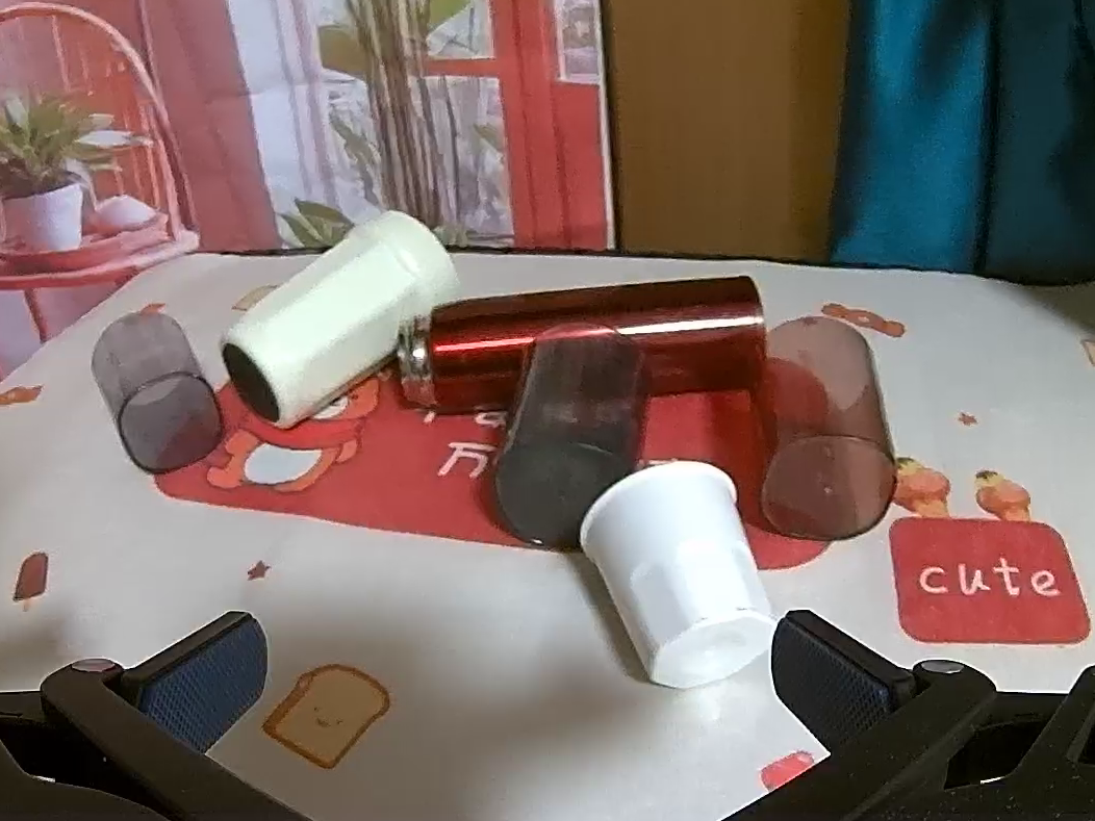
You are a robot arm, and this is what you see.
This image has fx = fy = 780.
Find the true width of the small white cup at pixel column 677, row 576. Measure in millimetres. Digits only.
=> 55
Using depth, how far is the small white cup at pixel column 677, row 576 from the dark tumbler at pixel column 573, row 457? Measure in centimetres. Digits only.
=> 7.7
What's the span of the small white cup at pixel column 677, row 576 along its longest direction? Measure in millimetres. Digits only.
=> 86
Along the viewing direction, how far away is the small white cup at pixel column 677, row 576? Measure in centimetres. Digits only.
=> 26.7
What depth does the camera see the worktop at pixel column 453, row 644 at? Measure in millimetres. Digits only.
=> 314
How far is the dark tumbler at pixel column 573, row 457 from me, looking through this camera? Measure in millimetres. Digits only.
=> 324
